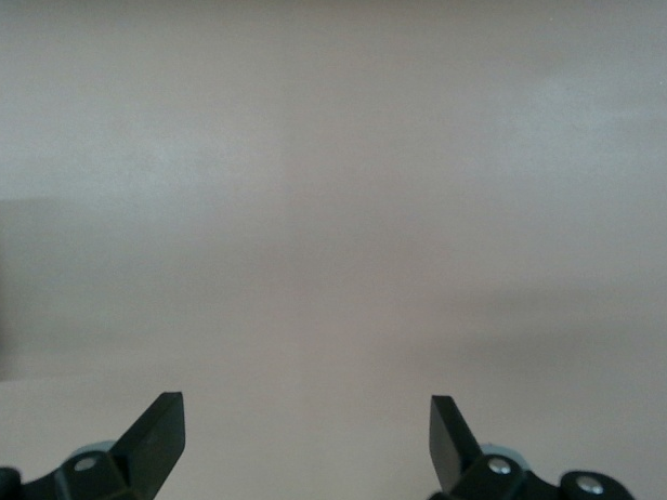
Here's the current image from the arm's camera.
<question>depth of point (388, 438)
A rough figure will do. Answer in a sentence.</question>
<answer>Point (388, 438) sits about 60 centimetres away.</answer>
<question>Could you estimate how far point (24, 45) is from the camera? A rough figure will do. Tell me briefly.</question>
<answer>56 centimetres.</answer>
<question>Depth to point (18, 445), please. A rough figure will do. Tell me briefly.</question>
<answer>Roughly 60 centimetres.</answer>
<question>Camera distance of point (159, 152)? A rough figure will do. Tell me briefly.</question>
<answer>57 centimetres from the camera.</answer>
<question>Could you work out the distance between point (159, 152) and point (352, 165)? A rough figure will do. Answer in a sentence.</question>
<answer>My estimate is 26 centimetres.</answer>
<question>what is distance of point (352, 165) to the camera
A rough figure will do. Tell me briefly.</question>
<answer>Maybe 57 centimetres.</answer>
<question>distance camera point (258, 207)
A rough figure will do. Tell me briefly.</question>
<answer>58 centimetres.</answer>
